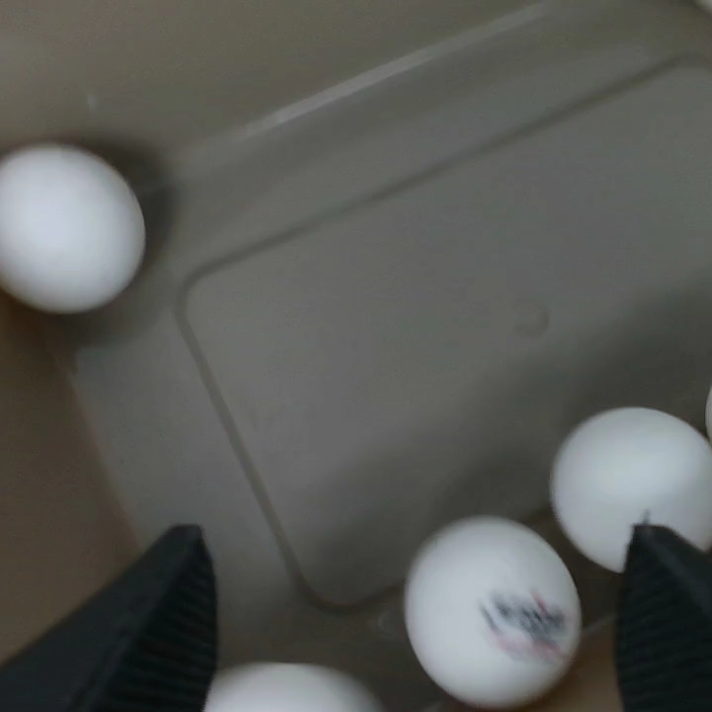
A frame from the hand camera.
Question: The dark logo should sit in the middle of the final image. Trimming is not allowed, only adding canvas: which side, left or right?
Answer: Right.

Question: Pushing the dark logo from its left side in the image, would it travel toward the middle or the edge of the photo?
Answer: The edge.

